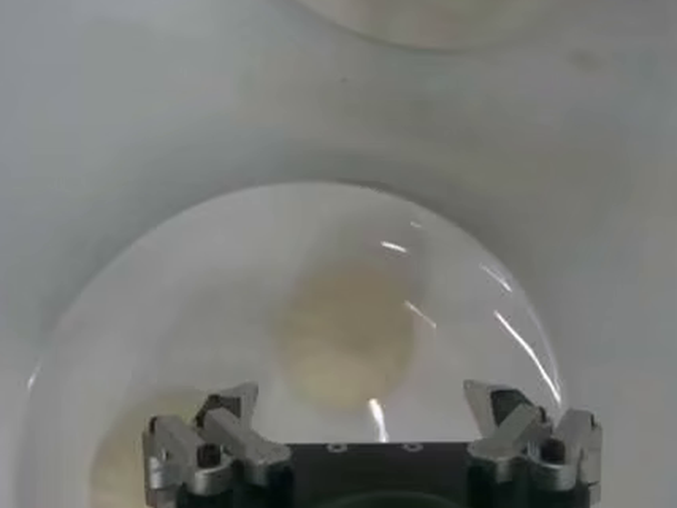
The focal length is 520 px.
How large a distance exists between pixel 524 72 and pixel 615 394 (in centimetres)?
22.1

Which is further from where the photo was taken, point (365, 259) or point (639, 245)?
point (639, 245)

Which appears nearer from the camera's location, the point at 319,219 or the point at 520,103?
the point at 319,219

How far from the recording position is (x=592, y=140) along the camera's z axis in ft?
1.134

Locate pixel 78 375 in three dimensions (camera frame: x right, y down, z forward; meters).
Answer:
(-0.139, 0.065, 0.275)

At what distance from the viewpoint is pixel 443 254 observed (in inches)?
12.24

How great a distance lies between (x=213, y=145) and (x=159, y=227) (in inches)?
2.27

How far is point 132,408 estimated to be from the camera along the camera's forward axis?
0.284 m

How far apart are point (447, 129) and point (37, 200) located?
24.1cm

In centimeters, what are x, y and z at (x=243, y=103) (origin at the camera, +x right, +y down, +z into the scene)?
(-5.5, -8.6, 30.5)

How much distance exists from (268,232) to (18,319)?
14.3 centimetres

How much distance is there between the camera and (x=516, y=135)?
1.102ft

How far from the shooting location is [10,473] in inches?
10.88

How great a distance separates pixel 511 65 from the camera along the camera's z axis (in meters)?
0.336

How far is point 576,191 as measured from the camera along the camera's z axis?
0.343 m

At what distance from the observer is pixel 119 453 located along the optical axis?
0.278 metres

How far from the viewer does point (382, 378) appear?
311 millimetres

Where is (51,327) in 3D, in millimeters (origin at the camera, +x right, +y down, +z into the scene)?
(-157, 40, 283)

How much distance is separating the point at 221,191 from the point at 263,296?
65 millimetres

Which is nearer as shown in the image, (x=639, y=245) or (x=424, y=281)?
(x=424, y=281)

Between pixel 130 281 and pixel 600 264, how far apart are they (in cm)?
29.3
